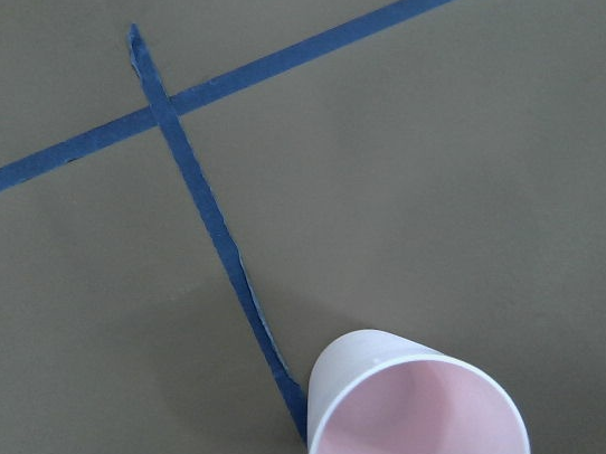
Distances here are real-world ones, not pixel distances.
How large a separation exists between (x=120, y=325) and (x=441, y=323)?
15.6 cm

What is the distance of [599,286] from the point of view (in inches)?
10.59

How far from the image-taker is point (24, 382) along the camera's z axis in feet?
0.79

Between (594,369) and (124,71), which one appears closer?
(124,71)

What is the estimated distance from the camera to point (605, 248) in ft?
0.88

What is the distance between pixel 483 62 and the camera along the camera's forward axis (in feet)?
0.85

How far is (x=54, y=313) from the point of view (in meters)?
0.24

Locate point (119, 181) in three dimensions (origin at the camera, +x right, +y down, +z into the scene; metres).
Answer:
(-0.086, -0.021, 0.242)

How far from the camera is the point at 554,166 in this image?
0.866 feet

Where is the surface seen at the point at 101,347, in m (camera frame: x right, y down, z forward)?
(-0.095, 0.057, 0.245)

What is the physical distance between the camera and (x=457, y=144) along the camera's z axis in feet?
0.85

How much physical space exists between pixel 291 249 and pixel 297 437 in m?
0.09

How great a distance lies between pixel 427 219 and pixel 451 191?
1.8 centimetres

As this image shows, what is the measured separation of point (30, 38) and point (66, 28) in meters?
0.02

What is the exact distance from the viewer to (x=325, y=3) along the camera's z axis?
9.82 inches

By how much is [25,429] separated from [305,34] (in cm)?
22.9

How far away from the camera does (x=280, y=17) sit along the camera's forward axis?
0.812 ft

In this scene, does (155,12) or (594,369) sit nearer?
(155,12)

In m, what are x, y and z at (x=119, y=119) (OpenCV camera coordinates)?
(-0.086, -0.050, 0.241)

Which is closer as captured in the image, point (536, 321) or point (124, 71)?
point (124, 71)

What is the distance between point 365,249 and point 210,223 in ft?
0.25
